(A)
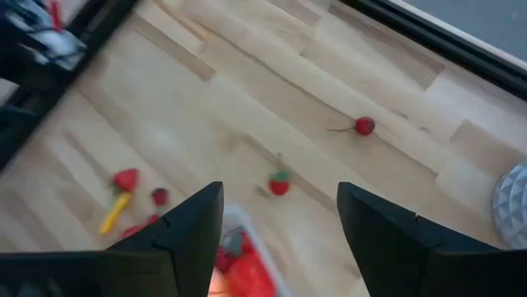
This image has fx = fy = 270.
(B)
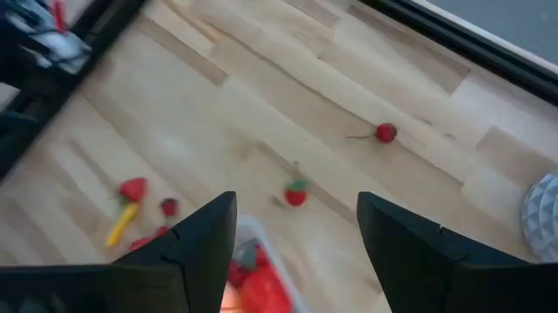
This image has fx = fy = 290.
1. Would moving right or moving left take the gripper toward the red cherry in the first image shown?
right
